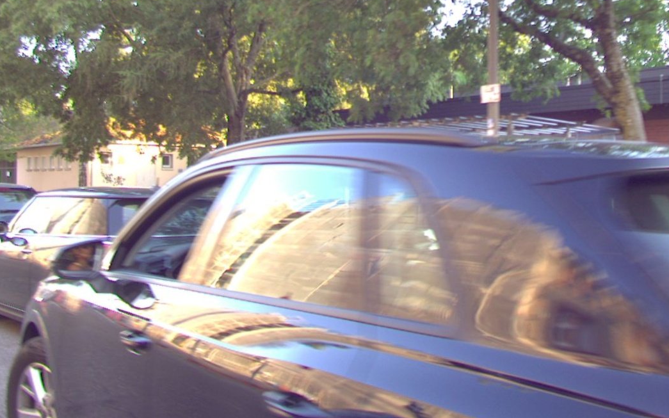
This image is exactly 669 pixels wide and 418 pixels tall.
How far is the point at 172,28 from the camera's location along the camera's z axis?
13.0 m

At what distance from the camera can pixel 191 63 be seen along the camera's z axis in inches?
538

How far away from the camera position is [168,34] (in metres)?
13.0

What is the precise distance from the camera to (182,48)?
42.8 feet

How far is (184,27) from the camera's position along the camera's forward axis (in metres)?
12.9

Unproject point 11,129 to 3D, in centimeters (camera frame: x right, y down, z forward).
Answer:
(-1587, -380, 3251)

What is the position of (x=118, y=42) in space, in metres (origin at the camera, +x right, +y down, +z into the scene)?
(-5.35, -3.92, 15.83)

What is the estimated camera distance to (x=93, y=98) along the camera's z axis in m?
16.9

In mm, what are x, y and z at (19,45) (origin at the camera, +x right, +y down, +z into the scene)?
(-6687, -3356, 13937)

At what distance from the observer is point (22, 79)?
15.1m

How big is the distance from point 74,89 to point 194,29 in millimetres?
5676

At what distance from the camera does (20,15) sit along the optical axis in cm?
1403

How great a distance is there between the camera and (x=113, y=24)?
16008mm
